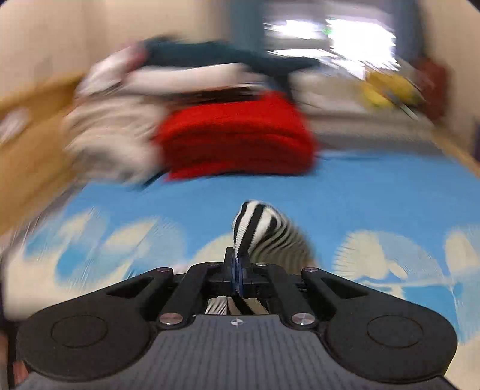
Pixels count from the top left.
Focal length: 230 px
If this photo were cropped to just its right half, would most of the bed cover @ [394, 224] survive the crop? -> yes
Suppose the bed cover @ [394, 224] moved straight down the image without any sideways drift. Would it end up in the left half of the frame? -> no
